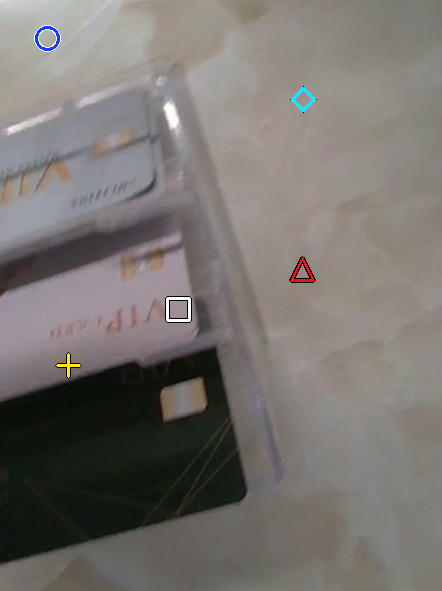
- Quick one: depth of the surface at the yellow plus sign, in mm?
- 140 mm
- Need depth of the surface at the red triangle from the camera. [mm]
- 189 mm
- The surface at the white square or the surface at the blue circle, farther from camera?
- the surface at the blue circle
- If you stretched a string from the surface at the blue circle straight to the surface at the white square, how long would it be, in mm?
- 110 mm
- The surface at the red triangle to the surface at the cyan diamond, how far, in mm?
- 53 mm
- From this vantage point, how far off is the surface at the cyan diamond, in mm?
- 185 mm
